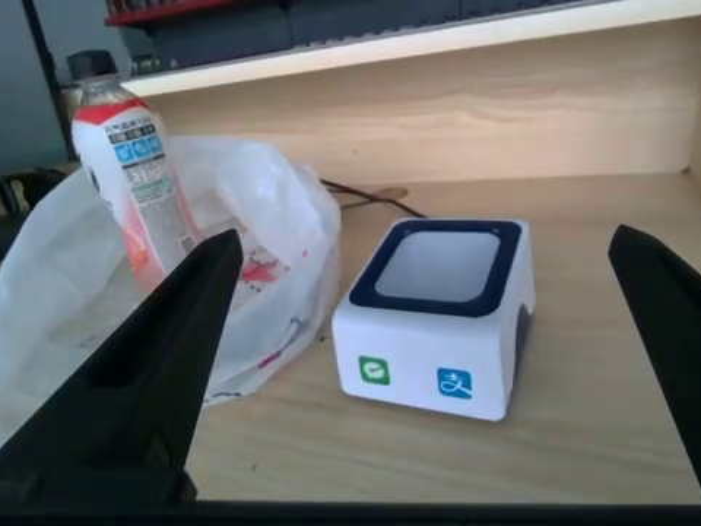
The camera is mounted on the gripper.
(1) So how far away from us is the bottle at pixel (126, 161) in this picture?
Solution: 36.5 cm
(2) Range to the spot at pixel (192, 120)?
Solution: 66.2 cm
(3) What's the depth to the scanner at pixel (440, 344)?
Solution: 23.9 cm
